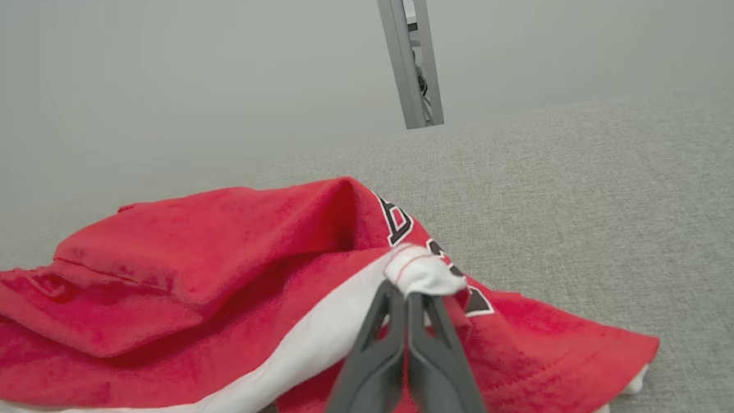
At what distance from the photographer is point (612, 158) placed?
0.260 metres

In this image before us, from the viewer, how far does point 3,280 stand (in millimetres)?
204

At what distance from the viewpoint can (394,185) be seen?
296 mm

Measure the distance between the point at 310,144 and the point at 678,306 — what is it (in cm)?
66.0

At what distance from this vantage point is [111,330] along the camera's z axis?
0.611ft

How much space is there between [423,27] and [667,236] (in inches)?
20.91

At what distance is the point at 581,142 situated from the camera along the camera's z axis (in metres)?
0.290

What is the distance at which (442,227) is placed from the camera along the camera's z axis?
237 mm

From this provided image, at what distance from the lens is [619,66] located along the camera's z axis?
0.601 m

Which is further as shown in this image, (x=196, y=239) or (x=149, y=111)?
(x=149, y=111)

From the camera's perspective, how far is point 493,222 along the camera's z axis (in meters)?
0.229

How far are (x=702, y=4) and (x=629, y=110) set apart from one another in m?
0.381

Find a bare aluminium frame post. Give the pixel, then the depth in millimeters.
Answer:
[401,22], 634 millimeters

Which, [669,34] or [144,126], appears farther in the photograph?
[144,126]

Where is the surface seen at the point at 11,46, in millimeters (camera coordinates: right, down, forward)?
(-596, -268, 734)

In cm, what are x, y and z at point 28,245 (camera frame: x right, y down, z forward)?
(-31.2, 3.6, 38.7)

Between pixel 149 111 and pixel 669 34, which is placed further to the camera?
pixel 149 111

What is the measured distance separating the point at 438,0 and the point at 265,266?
0.569m
